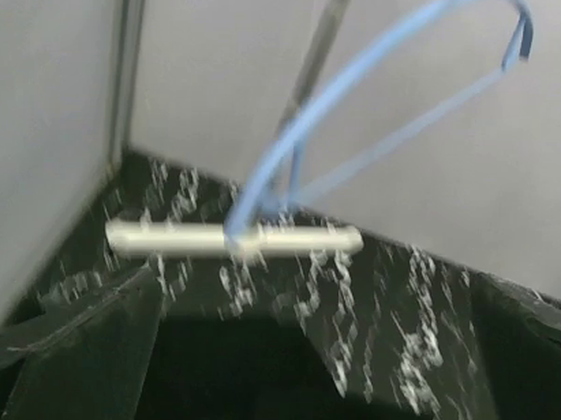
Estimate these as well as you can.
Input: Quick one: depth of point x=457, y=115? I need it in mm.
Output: I'd estimate 721 mm.
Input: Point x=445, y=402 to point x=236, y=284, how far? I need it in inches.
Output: approx 13 in
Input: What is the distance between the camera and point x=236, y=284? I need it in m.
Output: Around 0.73 m.
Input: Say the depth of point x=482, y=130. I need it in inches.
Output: Point x=482, y=130 sits about 29 in away.
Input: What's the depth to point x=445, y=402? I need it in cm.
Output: The camera is 69 cm from point x=445, y=402.
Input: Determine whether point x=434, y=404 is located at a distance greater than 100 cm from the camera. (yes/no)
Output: no
